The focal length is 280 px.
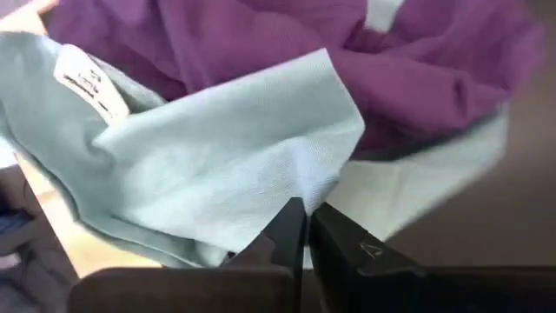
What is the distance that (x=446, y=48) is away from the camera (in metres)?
0.149

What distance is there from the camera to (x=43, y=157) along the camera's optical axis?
159 millimetres

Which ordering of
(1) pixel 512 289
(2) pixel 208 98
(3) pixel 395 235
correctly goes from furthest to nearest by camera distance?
1. (3) pixel 395 235
2. (2) pixel 208 98
3. (1) pixel 512 289

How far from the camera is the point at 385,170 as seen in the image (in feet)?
0.575

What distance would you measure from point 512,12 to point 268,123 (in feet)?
0.465

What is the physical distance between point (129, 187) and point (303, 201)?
0.106 meters

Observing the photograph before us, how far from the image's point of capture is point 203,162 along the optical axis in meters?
0.137

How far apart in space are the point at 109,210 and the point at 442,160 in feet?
0.664

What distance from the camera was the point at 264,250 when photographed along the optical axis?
0.065 m

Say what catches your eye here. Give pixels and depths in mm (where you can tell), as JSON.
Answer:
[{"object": "pale mint towel", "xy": [217, 165]}, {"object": "purple towel", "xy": [417, 70], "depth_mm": 137}]

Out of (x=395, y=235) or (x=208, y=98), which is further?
(x=395, y=235)

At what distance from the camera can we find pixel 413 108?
137 mm

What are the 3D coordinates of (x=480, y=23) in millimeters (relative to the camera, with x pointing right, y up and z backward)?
(105, 71, -145)

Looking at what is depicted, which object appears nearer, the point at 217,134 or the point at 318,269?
the point at 318,269

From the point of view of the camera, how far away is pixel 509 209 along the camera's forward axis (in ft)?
0.622

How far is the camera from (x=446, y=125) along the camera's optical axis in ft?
0.471

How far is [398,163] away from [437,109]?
0.147ft

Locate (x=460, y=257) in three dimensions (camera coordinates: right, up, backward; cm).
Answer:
(13.1, -7.2, -20.3)
